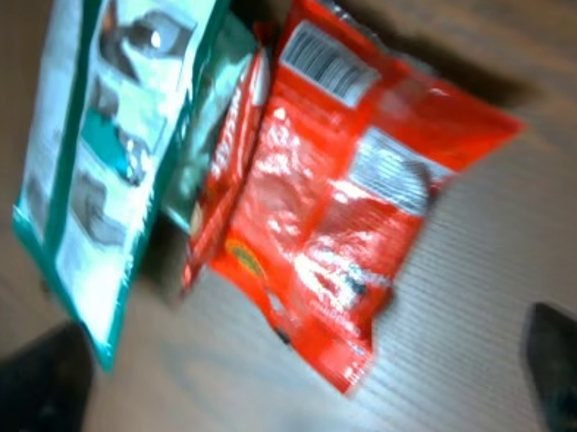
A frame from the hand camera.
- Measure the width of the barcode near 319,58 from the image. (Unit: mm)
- About 20mm
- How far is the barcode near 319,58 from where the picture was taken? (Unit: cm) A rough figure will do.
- About 20cm
